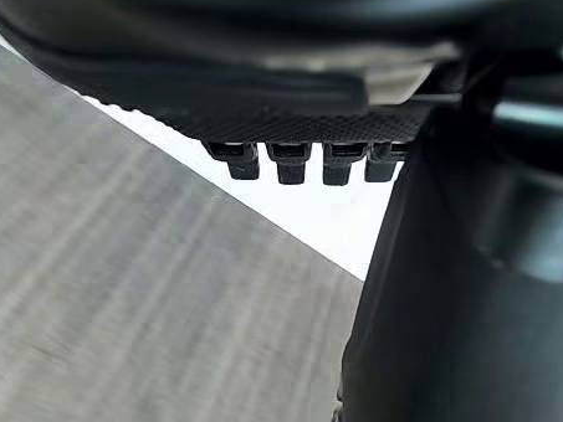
Between pixel (449,242) and pixel (168,164), the nearer to the camera turns out to be pixel (449,242).
From the look of it, pixel (77,111) is 757 millimetres from the camera.
The camera is separated from pixel (24,170) by 661 millimetres.
The estimated depth of pixel (256,379) from the camera is 657 millimetres.
Seen from the camera, pixel (302,225) lies at a depth of 811 millimetres.
In this image, the depth of pixel (286,225) is roughly 829 millimetres.
